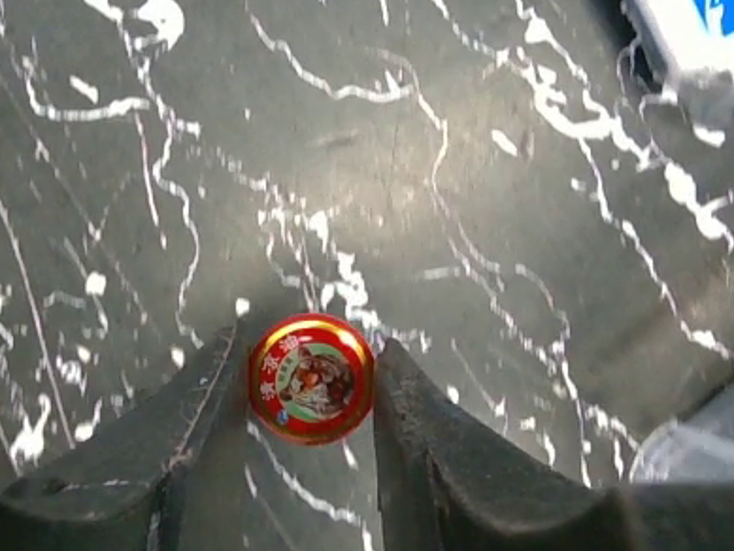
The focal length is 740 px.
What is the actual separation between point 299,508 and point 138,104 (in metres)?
0.143

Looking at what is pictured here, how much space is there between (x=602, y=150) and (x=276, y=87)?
11.1 cm

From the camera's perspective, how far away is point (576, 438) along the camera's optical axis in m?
0.251

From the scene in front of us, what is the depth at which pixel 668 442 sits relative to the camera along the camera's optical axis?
253 millimetres

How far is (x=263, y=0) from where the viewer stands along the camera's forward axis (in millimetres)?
243

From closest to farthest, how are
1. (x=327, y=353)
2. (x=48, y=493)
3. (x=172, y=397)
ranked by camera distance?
(x=48, y=493) < (x=172, y=397) < (x=327, y=353)

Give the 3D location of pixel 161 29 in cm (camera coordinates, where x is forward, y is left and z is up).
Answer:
(24.0, 6.8, 8.2)

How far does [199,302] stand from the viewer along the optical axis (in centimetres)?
24.2

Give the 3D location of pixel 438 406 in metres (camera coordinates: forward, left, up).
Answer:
(0.105, -0.010, -0.018)

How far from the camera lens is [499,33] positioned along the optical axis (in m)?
0.249

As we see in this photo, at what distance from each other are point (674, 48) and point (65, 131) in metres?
0.195

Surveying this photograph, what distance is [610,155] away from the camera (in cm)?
25.2

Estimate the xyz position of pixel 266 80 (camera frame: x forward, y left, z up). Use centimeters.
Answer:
(24.3, 3.3, 6.5)

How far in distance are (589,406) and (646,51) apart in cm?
11.7

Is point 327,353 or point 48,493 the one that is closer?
point 48,493

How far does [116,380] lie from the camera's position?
9.43 inches

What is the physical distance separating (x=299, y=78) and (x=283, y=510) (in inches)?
5.62

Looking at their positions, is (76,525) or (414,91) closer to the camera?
(76,525)

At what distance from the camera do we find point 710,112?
24.4 centimetres

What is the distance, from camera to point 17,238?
0.237 m

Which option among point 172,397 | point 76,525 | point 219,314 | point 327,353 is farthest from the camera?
point 219,314

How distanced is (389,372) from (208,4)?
169 millimetres

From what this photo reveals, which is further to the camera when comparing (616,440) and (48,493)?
(616,440)
